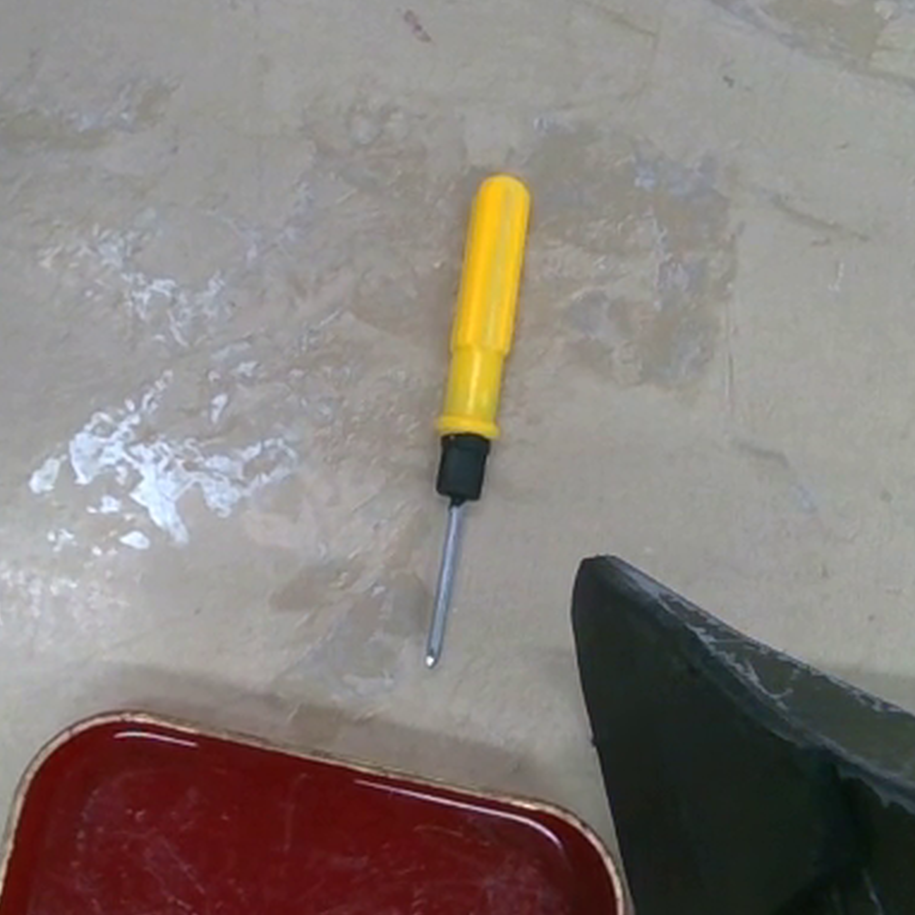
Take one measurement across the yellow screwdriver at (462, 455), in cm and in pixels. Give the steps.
Actual span ~ 14.9 cm
Opposite edges: (429, 666), (507, 174)
Apparent span = sqrt((507 - 429)**2 + (666 - 174)**2) = 498 px
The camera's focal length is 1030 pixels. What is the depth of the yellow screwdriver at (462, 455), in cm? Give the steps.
Distance = focal length * actual span / apparent span = 1030 * 14.9 / 498 = 30.8 cm
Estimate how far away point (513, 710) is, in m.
0.304
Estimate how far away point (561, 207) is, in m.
0.328
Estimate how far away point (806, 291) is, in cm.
33.0
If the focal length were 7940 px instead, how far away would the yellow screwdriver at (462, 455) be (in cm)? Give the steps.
Distance = focal length * actual span / apparent span = 7940 * 14.9 / 498 = 237.6 cm
